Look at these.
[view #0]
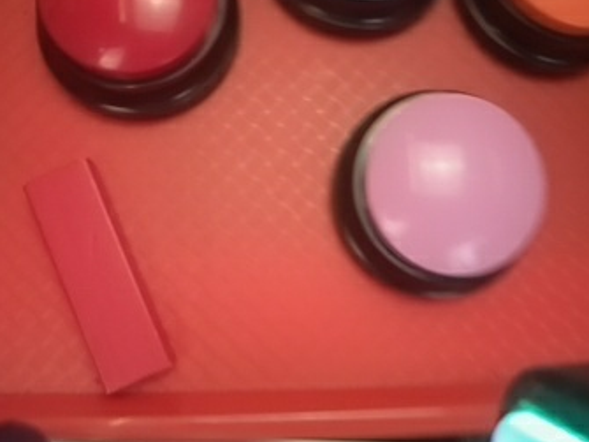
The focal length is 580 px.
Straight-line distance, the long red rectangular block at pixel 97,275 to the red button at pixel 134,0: 11 cm.
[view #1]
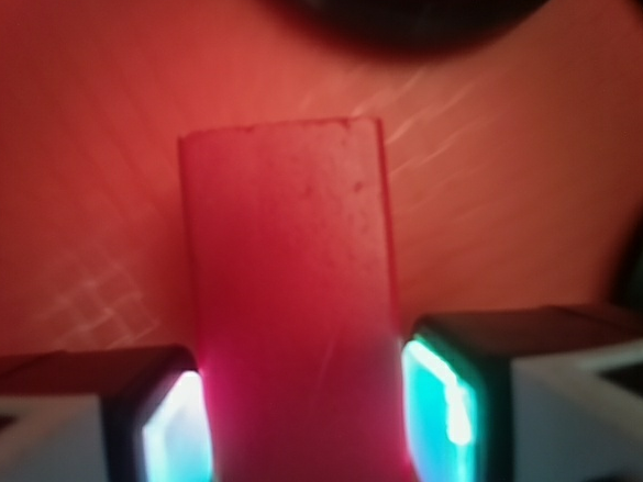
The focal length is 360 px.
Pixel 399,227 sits 10 cm from the camera.
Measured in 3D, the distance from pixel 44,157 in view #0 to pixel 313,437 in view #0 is 17 cm.
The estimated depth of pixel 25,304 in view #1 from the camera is 9 cm.
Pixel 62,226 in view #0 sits 24 cm from the camera.
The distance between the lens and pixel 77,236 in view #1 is 9 cm.
